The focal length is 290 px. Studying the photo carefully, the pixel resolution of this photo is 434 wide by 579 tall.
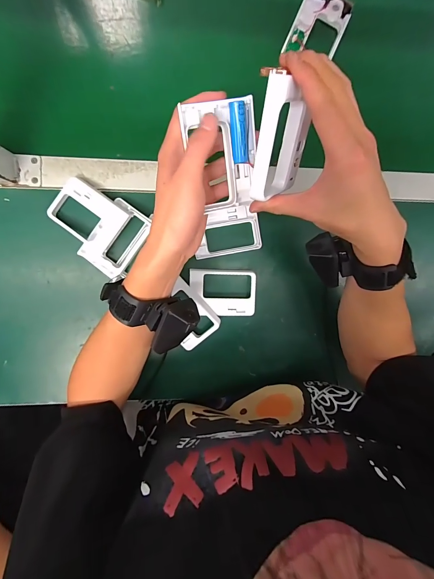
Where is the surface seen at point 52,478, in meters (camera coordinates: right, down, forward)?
(-0.155, 0.177, 0.275)

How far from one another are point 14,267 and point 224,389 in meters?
0.345

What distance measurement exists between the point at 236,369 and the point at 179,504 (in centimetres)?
21.3

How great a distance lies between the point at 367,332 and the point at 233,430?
0.189 m

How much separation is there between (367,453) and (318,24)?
0.525 metres

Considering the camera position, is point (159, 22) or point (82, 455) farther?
point (159, 22)

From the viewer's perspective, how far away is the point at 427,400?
0.277 m

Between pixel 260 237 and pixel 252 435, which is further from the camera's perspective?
pixel 260 237

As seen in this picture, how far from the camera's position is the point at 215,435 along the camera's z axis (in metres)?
0.284

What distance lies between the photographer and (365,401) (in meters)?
0.312

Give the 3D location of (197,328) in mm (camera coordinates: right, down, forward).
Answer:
(-28, 55, 420)

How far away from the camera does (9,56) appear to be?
352 mm

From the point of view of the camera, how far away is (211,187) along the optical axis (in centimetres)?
29.2

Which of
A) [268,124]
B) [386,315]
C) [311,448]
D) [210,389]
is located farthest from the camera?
[210,389]

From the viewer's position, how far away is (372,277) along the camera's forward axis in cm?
28.5

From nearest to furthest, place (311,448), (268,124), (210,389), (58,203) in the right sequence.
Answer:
(268,124)
(311,448)
(58,203)
(210,389)

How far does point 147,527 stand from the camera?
0.746ft

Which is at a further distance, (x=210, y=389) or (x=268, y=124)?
(x=210, y=389)

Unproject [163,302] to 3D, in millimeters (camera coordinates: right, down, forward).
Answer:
(-54, 12, 288)

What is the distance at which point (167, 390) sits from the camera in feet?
1.397

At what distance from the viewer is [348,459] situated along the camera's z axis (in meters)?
0.245

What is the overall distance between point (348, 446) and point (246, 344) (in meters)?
0.200

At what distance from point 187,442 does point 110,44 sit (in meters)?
0.492
